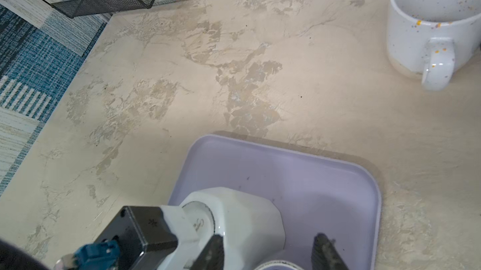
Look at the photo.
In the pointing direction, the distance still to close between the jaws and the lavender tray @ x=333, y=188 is 13.5 cm.
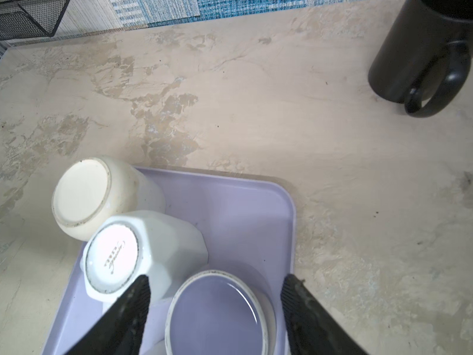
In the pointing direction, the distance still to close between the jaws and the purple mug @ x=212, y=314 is 2.4 cm.
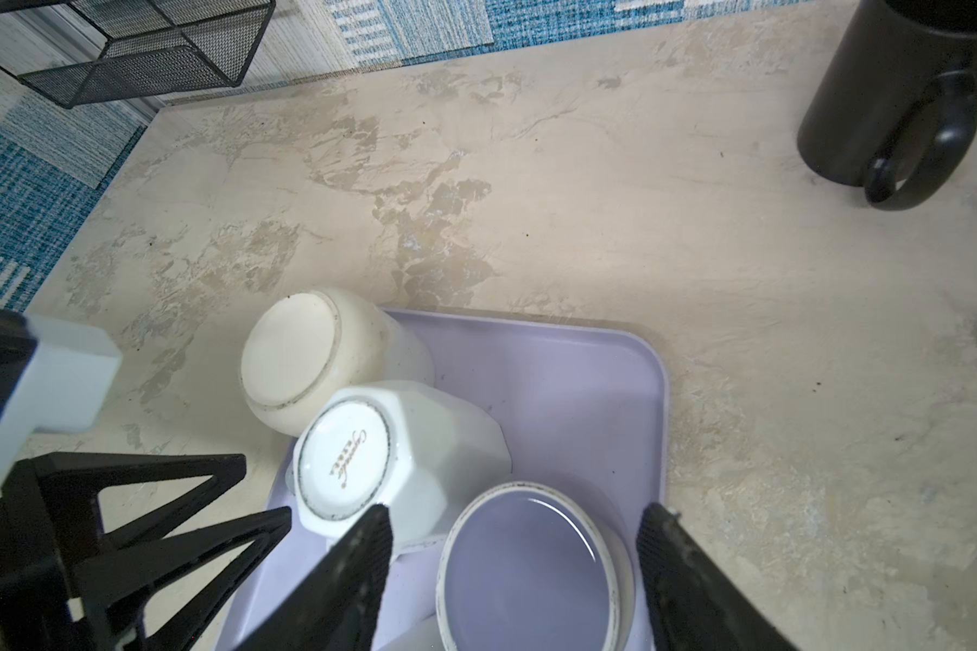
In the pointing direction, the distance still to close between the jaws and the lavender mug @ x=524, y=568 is 2.7 cm.
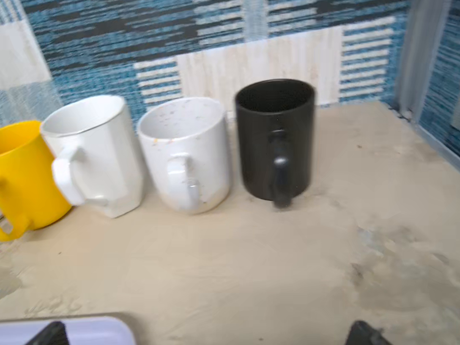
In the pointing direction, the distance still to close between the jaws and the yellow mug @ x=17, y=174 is 19.9 cm.
